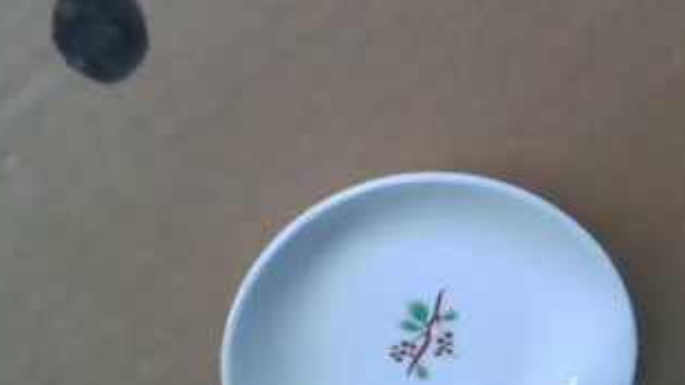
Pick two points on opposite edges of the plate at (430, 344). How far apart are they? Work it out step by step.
Physical size ~ 9.6 cm
Edges: (223, 351), (631, 313)
Size in pixels = sqrt((631 - 223)**2 + (351 - 313)**2) = 410 px
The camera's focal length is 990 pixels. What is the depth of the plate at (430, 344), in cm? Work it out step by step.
Distance = focal length * physical size / size in pixels = 990 * 9.6 / 410 = 23.2 cm
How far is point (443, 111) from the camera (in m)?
0.239
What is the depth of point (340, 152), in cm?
24.0
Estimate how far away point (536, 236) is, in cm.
23.3
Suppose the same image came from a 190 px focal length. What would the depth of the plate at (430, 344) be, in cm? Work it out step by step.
Distance = focal length * physical size / size in pixels = 190 * 9.6 / 410 = 4.4 cm
